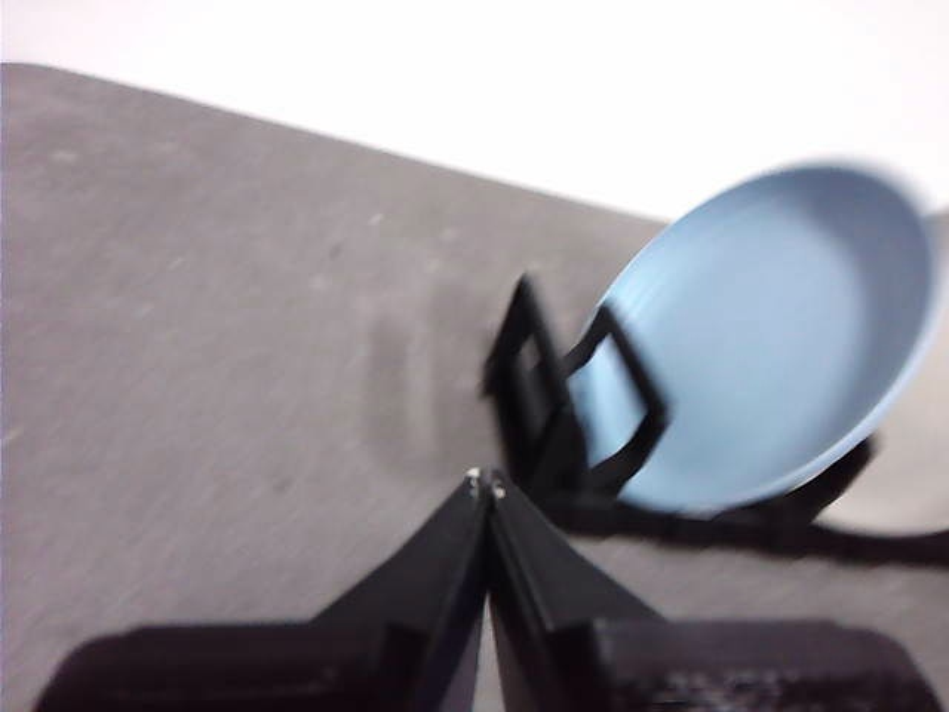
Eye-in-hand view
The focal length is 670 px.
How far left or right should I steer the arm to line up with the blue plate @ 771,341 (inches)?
right by 5.9 inches
